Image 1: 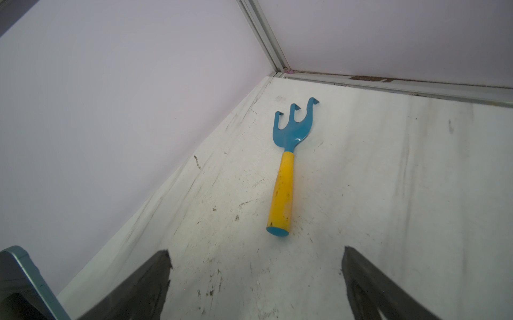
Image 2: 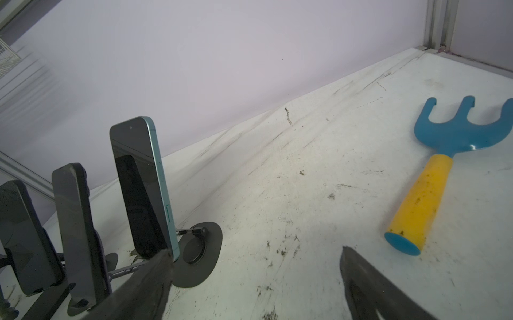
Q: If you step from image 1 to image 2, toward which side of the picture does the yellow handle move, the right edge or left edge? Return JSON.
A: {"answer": "right edge"}
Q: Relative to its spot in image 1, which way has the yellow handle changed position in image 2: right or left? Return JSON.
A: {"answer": "right"}
